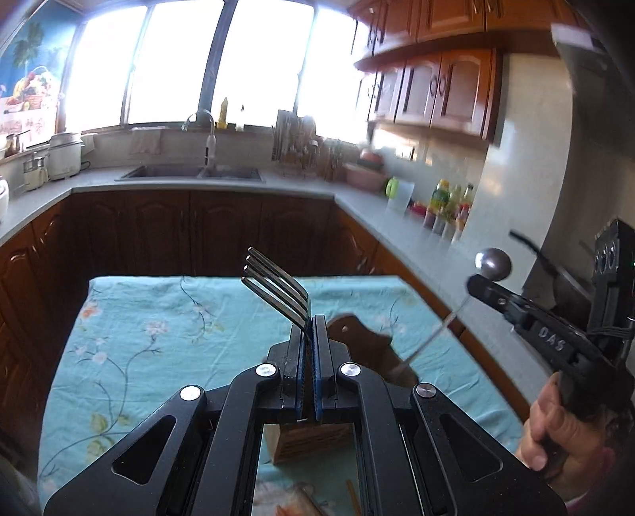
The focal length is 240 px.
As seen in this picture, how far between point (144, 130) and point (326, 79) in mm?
1376

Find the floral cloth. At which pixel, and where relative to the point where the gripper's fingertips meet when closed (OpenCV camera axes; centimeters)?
(158, 337), offset (-24.3, 9.3, 20.8)

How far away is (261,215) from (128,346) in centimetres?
95.3

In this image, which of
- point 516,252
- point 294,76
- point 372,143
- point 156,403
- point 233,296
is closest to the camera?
point 156,403

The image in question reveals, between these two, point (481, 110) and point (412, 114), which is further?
point (412, 114)

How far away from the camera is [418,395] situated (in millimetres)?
63

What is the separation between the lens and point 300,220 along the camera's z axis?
124.5 centimetres

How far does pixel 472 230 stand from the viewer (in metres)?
0.771

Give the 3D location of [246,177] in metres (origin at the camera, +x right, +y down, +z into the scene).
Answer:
(-0.328, -0.458, 1.268)

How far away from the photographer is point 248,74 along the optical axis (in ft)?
4.458

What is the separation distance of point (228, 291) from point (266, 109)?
1565 millimetres

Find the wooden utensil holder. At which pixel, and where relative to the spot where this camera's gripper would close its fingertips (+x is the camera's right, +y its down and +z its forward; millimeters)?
(368, 353), offset (64, 59, 101)

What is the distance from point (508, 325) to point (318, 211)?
100.7cm

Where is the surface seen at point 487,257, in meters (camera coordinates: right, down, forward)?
(0.152, -0.003, 0.163)

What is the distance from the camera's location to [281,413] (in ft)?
0.217

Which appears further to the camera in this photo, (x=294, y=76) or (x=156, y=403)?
(x=294, y=76)

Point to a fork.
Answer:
[277, 287]

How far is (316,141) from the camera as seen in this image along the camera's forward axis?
1.390 m

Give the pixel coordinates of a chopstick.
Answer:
(351,492)

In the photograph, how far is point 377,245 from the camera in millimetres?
864

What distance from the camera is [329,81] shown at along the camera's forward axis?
5.021 feet
